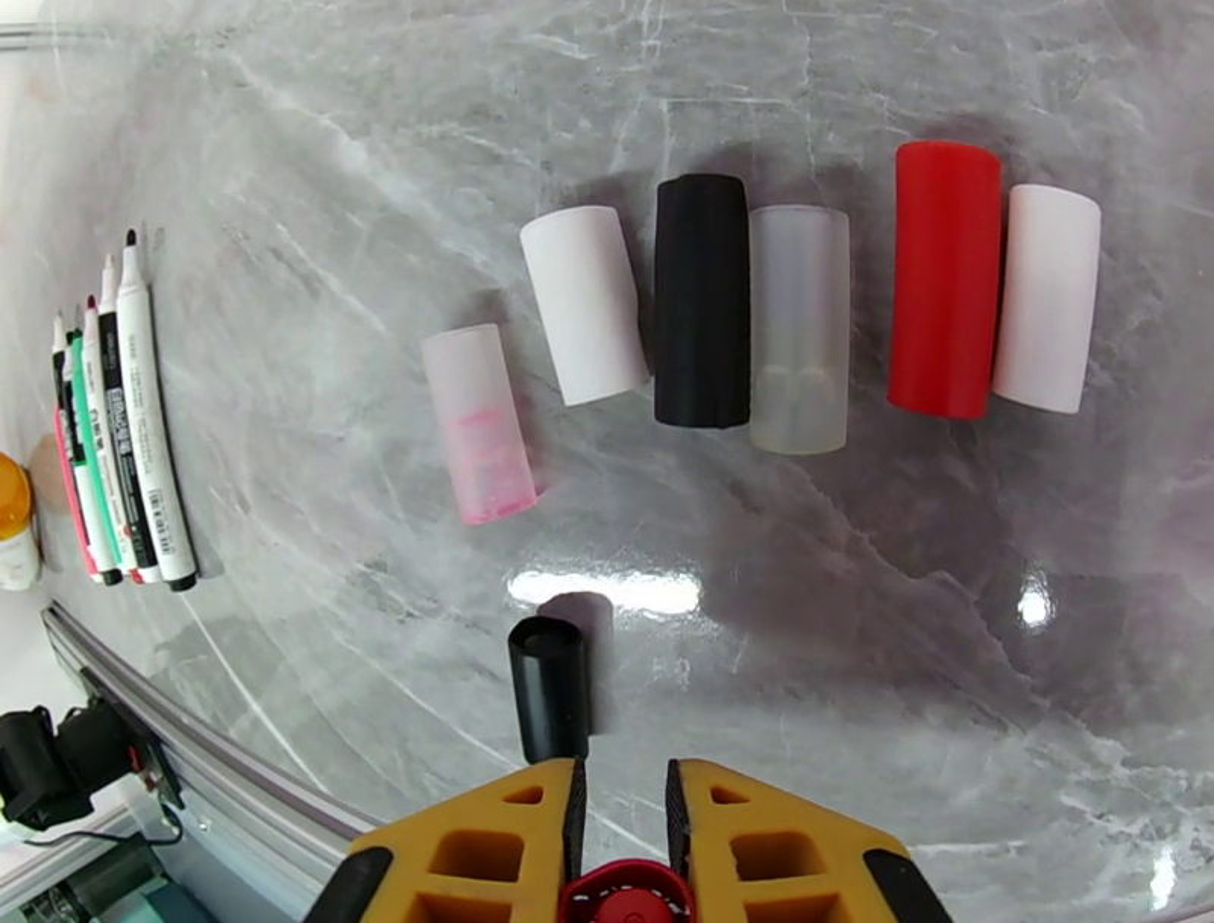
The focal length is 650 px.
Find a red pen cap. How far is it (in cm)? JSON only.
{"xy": [621, 899], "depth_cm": 5.9}
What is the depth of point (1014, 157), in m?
0.077
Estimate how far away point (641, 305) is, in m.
0.108
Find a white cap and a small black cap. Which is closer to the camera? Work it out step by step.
White cap: pixel (584, 302), depth ≈ 9.9 cm
Small black cap: pixel (548, 686), depth ≈ 12.2 cm
Compare the depths: 9.9 < 12.2
Closer to the camera: white cap
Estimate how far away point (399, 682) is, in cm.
16.1
